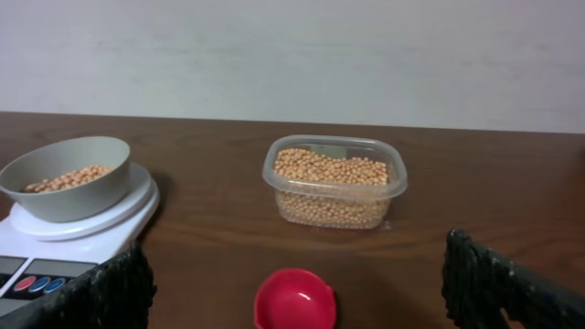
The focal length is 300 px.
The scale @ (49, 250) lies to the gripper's left.
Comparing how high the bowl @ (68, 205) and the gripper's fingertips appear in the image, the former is higher.
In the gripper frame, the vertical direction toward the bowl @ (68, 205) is down.
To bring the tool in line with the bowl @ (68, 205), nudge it left.
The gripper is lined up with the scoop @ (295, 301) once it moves 0.5 cm right and 14.4 cm down.
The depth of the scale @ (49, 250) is 29.2 cm.
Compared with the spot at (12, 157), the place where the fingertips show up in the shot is lower.
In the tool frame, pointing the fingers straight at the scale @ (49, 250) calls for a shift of 23.9 cm left and 12.9 cm down.
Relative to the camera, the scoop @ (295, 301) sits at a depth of 25.6 cm.
